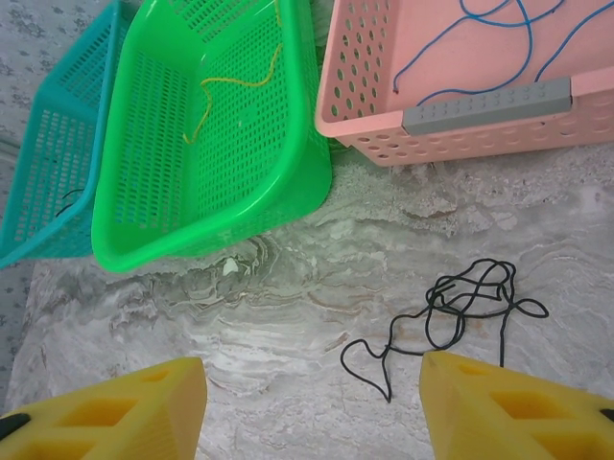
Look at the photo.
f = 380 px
Which direction on screen, down or up, brings the pink basket near [365, 120] to the green basket near [221, 230]? Return JSON. Answer: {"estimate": "down"}
Left or right: which way does the pink basket near [365, 120] travel to reach the green basket near [221, 230] in this shot? Return JSON. Answer: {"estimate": "left"}
